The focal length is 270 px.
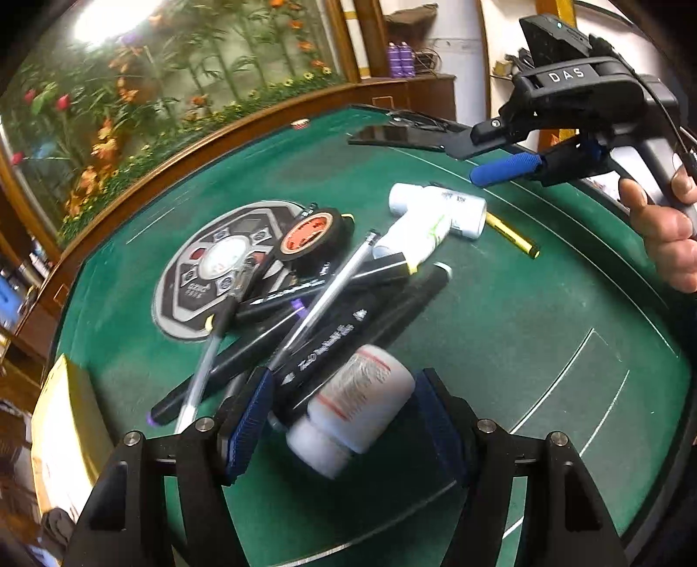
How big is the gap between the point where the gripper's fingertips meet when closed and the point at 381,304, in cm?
4.8

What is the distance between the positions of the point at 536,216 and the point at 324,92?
1.287 metres

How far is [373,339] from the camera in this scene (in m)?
0.152

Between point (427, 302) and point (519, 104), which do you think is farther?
point (427, 302)

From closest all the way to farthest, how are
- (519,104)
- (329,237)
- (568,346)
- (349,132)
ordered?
(519,104), (568,346), (329,237), (349,132)

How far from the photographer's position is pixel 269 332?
6.11 inches

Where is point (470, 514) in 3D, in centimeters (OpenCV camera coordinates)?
(2.8, 4.6, 4.0)

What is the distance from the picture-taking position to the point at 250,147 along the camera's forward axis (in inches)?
20.26

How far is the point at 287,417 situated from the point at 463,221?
18.0 cm

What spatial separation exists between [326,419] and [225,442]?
5.0cm

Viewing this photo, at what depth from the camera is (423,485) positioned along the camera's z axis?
4.27 inches

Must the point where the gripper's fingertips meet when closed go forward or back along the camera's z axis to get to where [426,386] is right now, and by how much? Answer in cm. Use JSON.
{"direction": "back", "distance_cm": 3.0}

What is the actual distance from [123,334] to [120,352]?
0.027 meters

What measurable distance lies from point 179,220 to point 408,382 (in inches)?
16.64

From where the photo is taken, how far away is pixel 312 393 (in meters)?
0.133

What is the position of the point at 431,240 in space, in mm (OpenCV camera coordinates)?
(61, -43, 177)

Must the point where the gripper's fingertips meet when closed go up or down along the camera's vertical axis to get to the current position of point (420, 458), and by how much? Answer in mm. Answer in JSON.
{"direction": "down", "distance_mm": 46}

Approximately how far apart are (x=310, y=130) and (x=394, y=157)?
0.277m

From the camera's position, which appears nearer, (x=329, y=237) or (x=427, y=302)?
(x=427, y=302)

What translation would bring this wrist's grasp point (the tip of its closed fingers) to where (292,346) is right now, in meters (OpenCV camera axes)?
(-0.028, -0.011, 0.011)

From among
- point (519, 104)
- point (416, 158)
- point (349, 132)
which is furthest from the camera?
point (349, 132)

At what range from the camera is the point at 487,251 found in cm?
19.1

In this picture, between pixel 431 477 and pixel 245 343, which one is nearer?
pixel 431 477

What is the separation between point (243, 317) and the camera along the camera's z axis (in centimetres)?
16.9

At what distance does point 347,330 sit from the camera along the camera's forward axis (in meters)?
0.145

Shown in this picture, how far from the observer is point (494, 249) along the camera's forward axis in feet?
0.626

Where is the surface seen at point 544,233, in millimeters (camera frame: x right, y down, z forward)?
(184, -62, 190)
